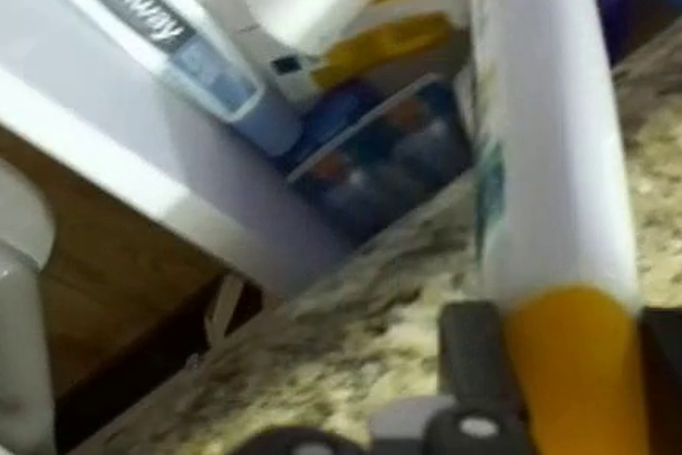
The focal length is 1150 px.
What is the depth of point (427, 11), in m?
0.36
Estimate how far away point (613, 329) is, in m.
0.16
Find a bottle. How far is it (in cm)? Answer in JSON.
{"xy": [557, 243], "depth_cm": 17.3}
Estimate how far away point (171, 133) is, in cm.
37.2
